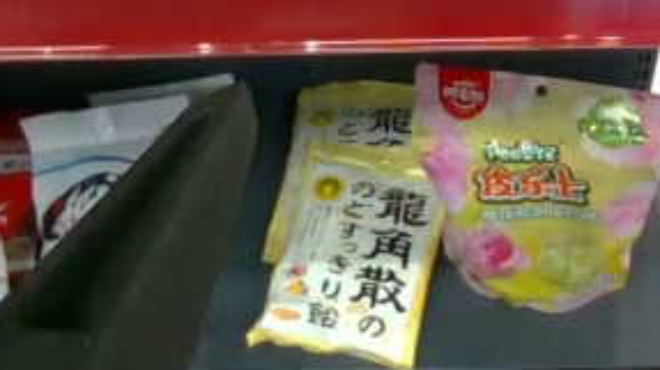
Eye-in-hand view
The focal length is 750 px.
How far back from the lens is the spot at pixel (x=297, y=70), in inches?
28.9 in

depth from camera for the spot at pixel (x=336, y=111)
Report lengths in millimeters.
714 mm

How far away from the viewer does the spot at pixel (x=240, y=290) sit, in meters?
0.654 m

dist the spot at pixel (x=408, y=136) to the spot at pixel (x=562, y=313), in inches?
8.2 in

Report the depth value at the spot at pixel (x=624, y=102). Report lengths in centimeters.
48.6 cm

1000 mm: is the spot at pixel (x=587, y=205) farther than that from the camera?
nope

